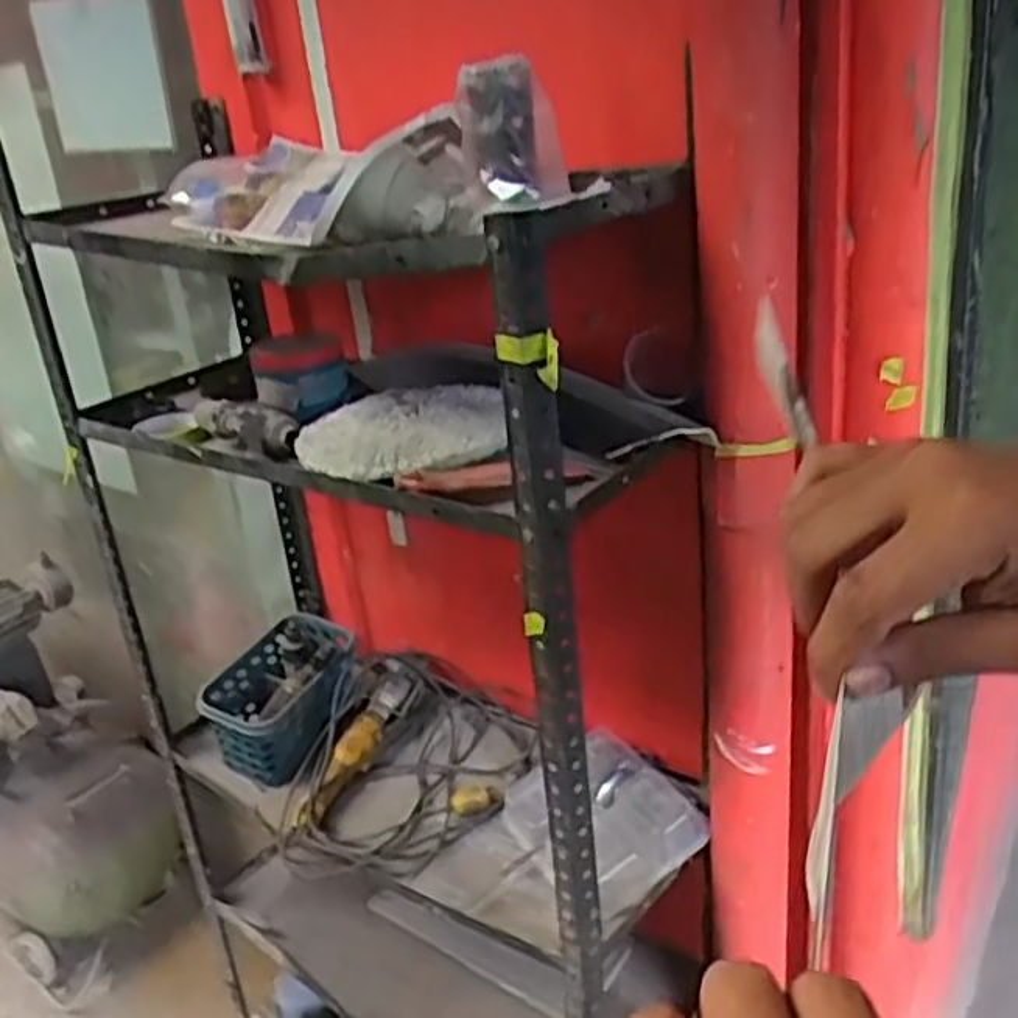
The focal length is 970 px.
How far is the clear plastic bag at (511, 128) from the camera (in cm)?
60.7
